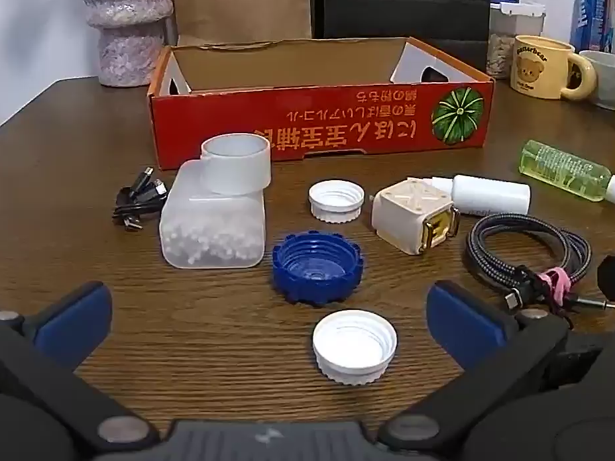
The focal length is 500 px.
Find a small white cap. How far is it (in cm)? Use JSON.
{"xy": [336, 200], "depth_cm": 35.8}
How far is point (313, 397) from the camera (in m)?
0.214
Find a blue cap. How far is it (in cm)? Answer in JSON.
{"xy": [317, 268], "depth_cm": 28.5}
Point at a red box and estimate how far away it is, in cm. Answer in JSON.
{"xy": [320, 119], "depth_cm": 44.0}
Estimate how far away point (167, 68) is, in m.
0.537
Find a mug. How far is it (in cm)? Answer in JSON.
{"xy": [545, 67], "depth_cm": 62.0}
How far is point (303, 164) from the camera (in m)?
0.448
